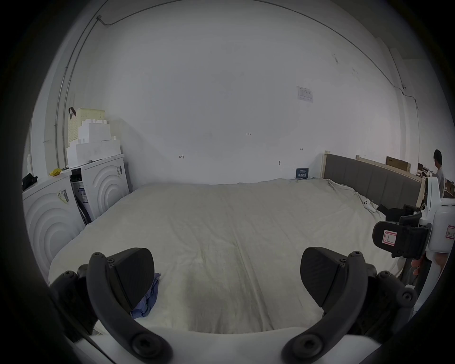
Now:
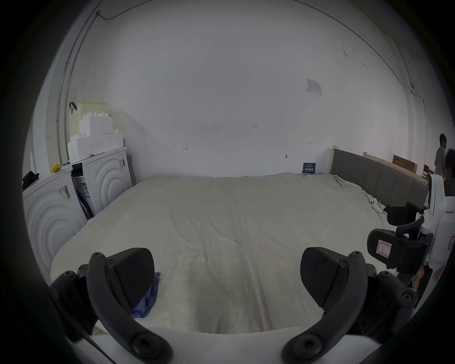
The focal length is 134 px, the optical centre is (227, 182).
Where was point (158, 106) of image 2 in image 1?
[155, 114]
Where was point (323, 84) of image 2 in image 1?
[315, 92]
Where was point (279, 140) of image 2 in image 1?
[272, 147]
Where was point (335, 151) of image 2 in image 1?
[327, 155]
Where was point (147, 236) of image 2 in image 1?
[146, 240]
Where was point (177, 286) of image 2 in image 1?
[176, 286]
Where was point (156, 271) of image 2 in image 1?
[156, 271]
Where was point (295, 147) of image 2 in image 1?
[288, 153]
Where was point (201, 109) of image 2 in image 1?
[196, 118]
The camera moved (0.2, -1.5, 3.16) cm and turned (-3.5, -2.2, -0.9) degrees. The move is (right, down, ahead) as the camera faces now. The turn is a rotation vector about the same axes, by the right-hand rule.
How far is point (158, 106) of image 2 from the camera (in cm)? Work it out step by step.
Same point in image 1: (155, 114)
Lens distortion: too large to triangulate
Depth by eye ≈ 102.7 cm
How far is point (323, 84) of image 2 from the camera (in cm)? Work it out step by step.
Same point in image 1: (315, 92)
Lens distortion: too large to triangulate
Depth by eye ≈ 98.1 cm
